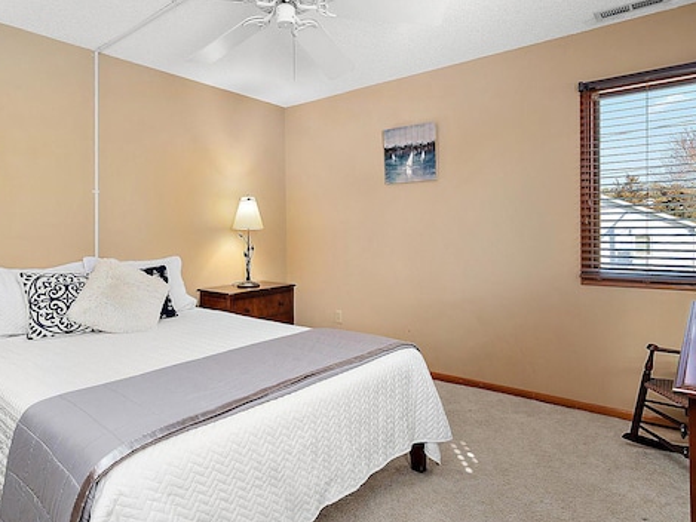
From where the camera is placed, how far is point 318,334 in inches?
101

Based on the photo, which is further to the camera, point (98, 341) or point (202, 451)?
point (98, 341)

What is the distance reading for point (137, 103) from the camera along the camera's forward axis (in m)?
3.56

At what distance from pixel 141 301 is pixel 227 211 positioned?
165 centimetres

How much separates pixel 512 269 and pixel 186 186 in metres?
2.69

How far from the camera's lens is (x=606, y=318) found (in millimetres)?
3307

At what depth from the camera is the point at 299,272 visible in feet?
16.1

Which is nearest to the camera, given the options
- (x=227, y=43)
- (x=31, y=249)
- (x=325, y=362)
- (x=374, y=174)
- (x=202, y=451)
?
(x=202, y=451)

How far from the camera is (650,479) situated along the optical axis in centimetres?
244

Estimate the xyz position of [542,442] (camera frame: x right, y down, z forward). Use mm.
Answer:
(1129, 1066, 2846)

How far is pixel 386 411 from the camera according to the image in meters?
2.14

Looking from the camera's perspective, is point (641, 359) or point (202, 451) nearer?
point (202, 451)

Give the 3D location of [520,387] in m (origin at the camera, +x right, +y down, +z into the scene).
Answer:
(1.28, 0.95, 3.65)

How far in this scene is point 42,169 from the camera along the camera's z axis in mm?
3021

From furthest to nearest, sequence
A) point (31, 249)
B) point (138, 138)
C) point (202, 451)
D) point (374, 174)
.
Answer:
point (374, 174), point (138, 138), point (31, 249), point (202, 451)

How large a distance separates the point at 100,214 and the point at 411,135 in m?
2.55

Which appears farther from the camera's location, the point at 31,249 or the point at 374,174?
the point at 374,174

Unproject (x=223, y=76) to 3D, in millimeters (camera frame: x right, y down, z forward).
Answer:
(-1031, -1513, 3908)

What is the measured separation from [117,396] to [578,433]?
2.66m

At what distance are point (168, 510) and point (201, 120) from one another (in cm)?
348

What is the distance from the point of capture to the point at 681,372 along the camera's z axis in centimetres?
106

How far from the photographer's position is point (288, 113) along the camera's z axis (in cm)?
492

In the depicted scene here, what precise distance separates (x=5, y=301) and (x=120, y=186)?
124 centimetres
